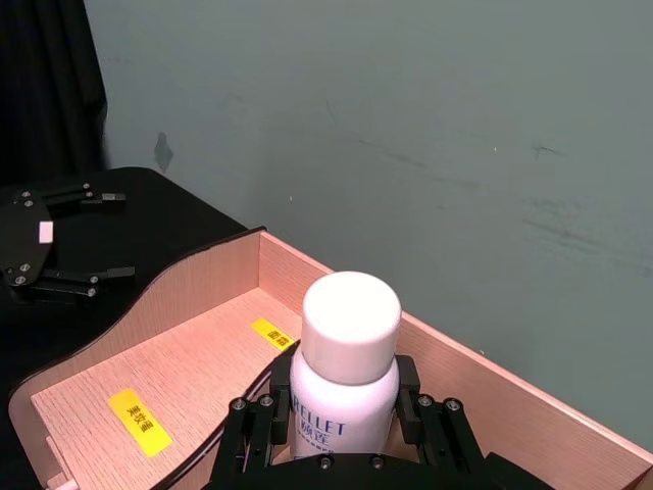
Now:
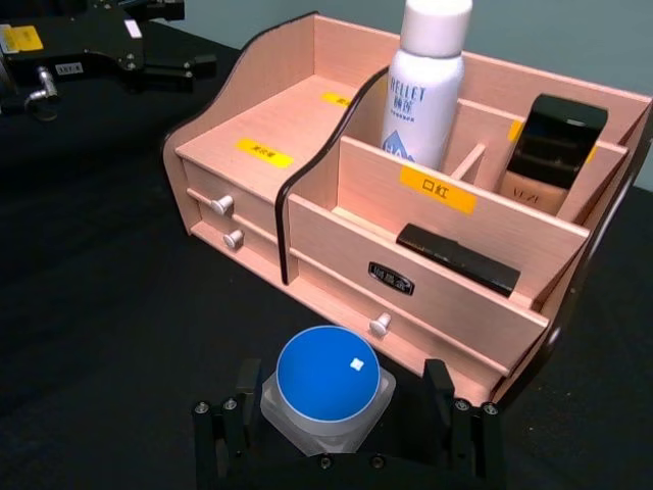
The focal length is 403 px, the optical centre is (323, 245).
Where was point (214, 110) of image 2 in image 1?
[103, 344]
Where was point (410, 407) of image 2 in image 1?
out of view
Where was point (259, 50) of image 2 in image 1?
[179, 273]
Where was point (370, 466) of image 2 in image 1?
on the gripper
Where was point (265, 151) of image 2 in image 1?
[142, 418]
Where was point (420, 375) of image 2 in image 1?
out of view
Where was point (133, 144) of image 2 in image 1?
[51, 323]
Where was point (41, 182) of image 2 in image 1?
out of view
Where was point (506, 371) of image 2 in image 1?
out of view
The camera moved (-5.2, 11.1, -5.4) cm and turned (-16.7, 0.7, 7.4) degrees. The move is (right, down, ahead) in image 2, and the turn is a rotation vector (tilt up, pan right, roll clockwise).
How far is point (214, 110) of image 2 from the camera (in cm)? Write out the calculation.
In image 1: (103, 344)
Lens distortion: small
With the camera's turn undone = (103, 344) rotated by (16.7, -0.7, -7.4) degrees = (112, 252)
Shift in y = 252 - 110 = 142 px
Pixels from centre = 252 - 245 = 7 px
Depth = (focal length * move down - pixels from centre * move ahead) / shift = (403 * 11.1 - 7 * (-5.4)) / 142 = (4473.3 - (-37.8)) / 142 = 4511.1 / 142 = 31.8 cm
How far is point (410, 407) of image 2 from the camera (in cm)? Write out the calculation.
In image 1: out of view, so can't triangulate
Depth ~ 25.0 cm
